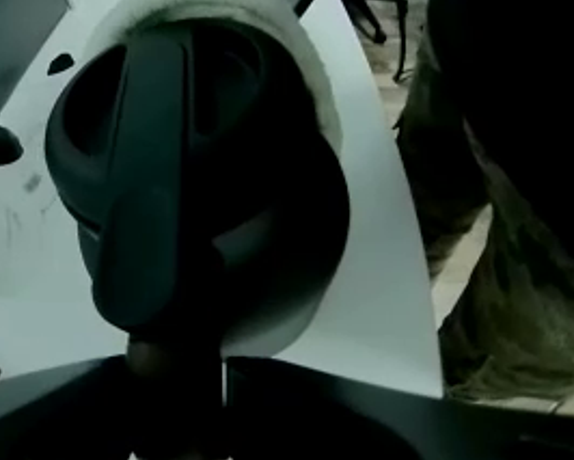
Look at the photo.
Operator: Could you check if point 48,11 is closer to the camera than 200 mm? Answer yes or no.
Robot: no
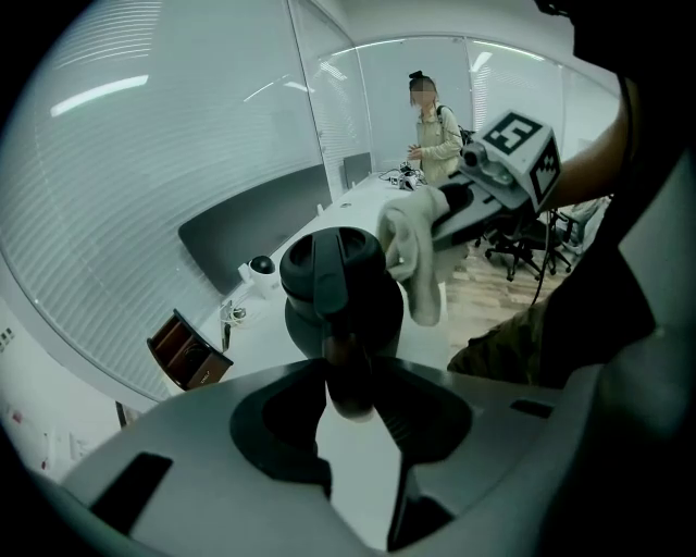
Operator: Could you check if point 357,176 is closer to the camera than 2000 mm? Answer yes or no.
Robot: yes
